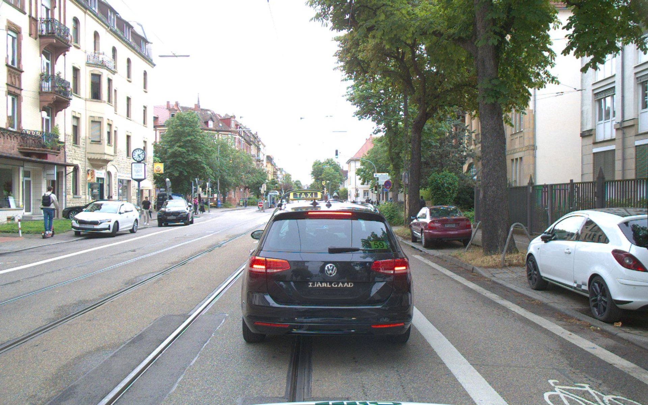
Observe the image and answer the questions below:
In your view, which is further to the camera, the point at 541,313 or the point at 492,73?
the point at 492,73

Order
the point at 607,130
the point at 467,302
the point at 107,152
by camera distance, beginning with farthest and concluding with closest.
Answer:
the point at 107,152 > the point at 607,130 > the point at 467,302

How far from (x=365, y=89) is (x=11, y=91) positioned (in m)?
20.5

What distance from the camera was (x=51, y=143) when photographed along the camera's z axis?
34248 mm

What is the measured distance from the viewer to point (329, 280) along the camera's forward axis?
497 cm

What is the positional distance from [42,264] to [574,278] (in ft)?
39.4

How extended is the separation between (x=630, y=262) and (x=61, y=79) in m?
38.4

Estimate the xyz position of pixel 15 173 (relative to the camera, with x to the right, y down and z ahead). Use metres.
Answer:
(-18.50, -1.42, 32.11)

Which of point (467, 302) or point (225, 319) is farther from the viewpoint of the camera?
point (467, 302)

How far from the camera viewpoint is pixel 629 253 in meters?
7.13

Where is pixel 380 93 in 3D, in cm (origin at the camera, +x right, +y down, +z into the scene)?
(311, -605, 3280)

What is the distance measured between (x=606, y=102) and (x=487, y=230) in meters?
19.0

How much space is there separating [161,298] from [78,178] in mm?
35758

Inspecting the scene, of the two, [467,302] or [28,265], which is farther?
[28,265]

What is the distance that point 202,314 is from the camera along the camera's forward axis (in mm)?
7356

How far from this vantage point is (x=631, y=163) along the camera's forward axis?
2527 centimetres

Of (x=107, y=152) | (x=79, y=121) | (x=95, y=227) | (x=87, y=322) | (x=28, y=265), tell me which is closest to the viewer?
(x=87, y=322)

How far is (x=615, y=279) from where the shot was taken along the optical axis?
7231 millimetres

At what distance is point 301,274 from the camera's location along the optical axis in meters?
4.98

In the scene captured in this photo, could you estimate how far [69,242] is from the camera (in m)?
21.5

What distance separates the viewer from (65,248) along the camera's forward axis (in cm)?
1830

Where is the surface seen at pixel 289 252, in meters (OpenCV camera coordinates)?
(-0.37, 0.47, 5.03)

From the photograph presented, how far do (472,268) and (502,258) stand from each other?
28.6 inches
